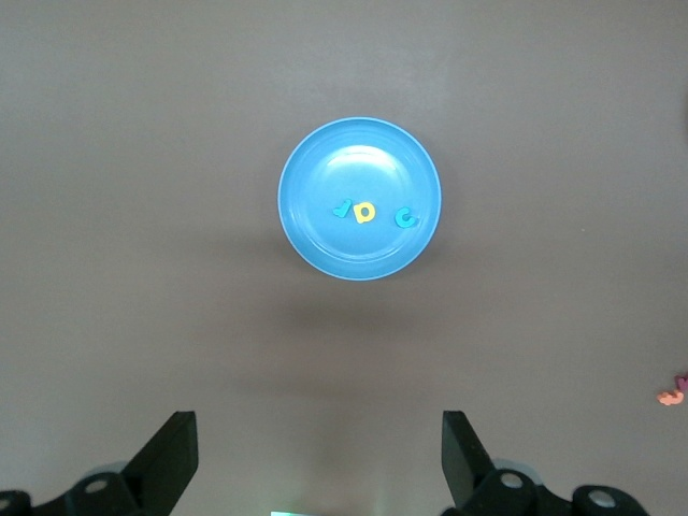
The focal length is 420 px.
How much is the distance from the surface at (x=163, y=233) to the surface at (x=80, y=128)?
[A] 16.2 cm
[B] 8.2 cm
[A] 16.2 cm
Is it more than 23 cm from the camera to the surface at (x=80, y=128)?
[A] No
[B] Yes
[B] Yes
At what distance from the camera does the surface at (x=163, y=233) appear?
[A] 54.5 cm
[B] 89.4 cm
[A] 54.5 cm
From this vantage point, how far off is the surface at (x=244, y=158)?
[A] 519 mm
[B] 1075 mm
[A] 519 mm
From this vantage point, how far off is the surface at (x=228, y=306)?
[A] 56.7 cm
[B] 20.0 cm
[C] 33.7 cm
[A] 56.7 cm
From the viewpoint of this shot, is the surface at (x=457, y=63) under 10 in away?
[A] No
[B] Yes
[A] No
